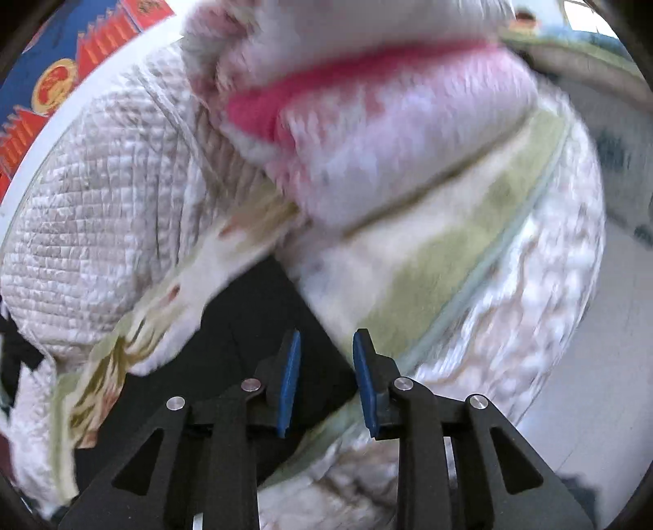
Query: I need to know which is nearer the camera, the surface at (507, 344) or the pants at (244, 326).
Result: The surface at (507, 344)
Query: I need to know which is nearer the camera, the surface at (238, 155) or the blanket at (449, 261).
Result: The blanket at (449, 261)
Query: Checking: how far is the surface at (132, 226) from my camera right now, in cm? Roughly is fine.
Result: 42cm
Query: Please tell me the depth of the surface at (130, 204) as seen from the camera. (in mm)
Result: 404mm
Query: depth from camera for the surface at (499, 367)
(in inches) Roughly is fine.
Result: 6in
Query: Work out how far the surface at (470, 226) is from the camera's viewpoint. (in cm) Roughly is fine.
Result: 20cm
